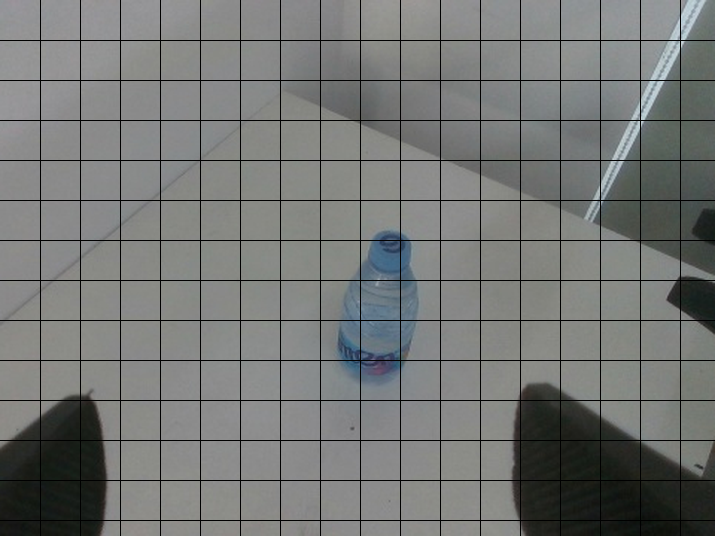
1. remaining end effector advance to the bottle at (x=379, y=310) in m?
0.389 metres
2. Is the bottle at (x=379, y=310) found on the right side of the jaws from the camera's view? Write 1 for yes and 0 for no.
1
